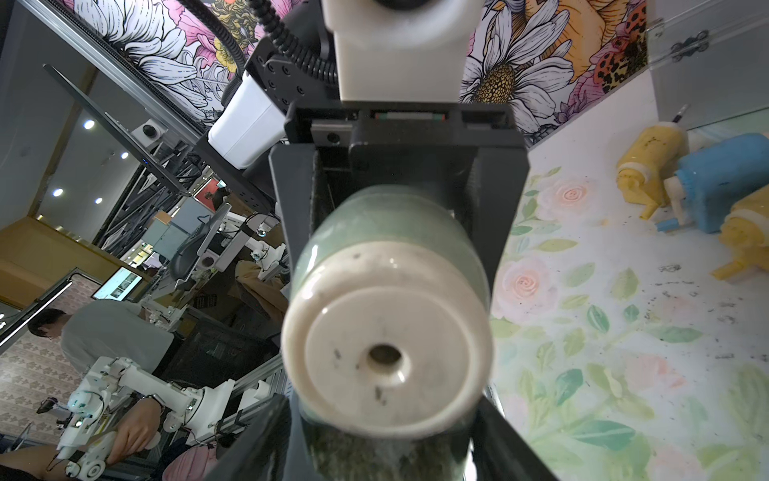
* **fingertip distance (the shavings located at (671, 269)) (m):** 0.417
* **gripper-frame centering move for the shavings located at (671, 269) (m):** right 0.348 / down 0.072
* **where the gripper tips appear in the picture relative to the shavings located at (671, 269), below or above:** below
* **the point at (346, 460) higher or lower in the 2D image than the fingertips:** lower
